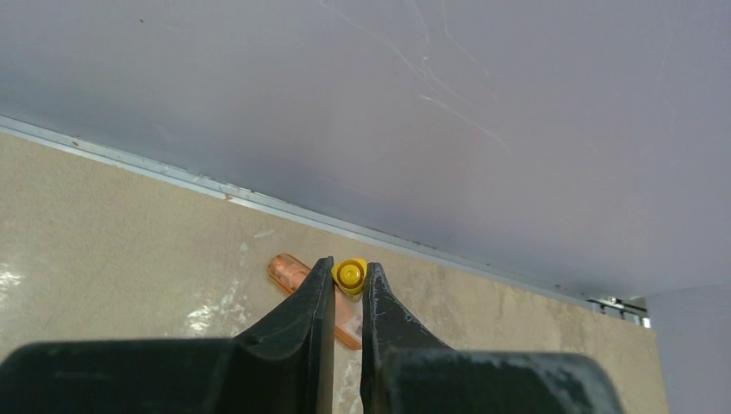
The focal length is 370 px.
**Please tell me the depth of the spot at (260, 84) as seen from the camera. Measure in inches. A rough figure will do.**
8 in

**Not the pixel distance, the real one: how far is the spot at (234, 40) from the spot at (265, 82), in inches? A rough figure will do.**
1 in

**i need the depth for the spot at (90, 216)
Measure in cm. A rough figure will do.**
22 cm

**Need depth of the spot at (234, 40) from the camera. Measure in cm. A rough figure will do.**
18 cm

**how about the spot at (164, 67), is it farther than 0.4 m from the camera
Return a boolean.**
False

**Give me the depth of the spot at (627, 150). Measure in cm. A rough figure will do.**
22 cm

